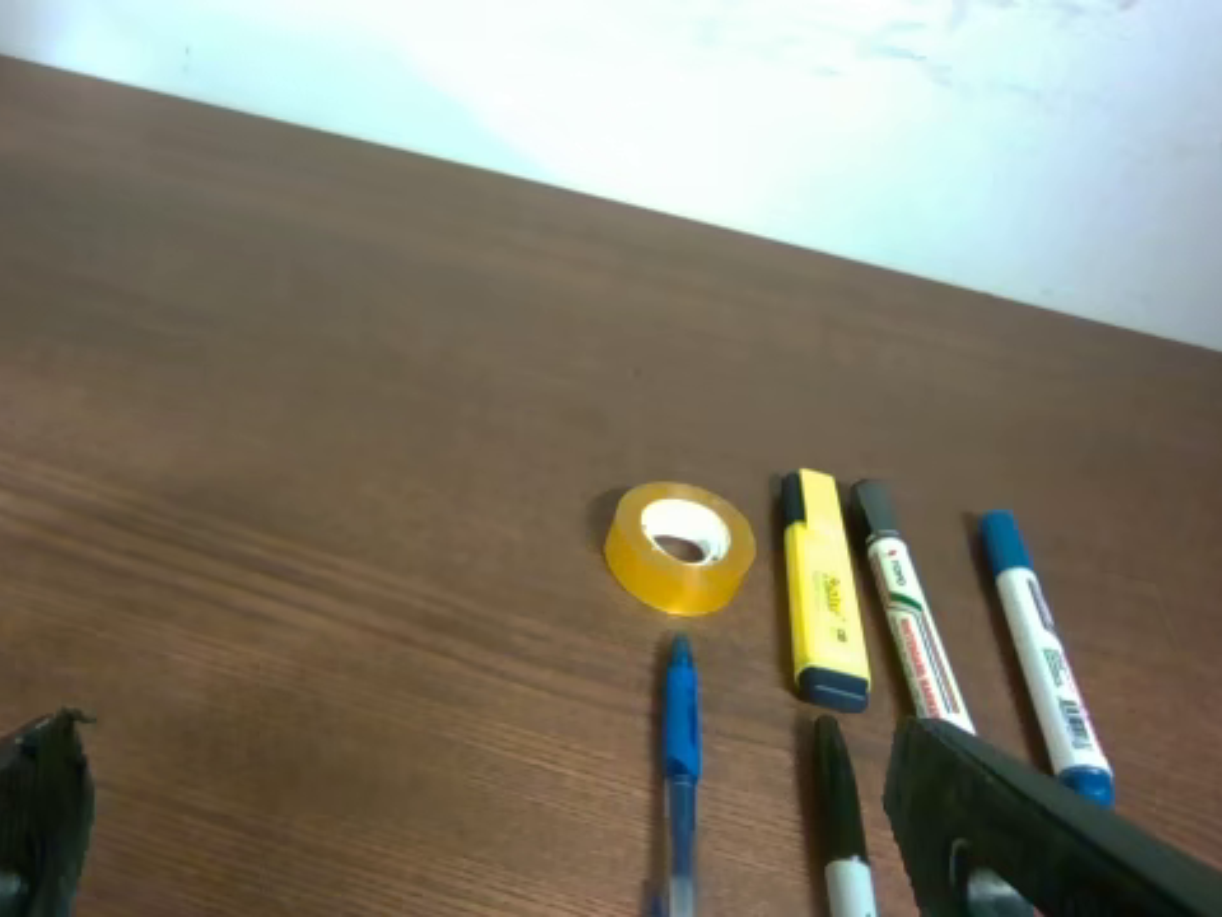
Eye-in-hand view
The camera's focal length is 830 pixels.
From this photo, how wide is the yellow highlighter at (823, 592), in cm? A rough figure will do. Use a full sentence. The yellow highlighter at (823, 592) is roughly 3 cm across.
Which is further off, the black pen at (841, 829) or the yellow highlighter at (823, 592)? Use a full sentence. Of the black pen at (841, 829) and the yellow highlighter at (823, 592), the camera is farther from the yellow highlighter.
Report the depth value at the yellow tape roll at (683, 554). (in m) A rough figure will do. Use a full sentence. The camera sees the yellow tape roll at (683, 554) at a depth of 0.33 m.
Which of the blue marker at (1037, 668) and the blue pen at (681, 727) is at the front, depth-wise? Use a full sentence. Comparing the blue marker at (1037, 668) and the blue pen at (681, 727), the smaller distance from the camera belongs to the blue pen.
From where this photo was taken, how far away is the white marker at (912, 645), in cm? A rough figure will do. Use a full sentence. The range from the camera to the white marker at (912, 645) is 30 cm.
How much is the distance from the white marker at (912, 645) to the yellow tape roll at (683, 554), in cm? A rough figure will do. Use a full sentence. The straight-line distance between the white marker at (912, 645) and the yellow tape roll at (683, 554) is 9 cm.
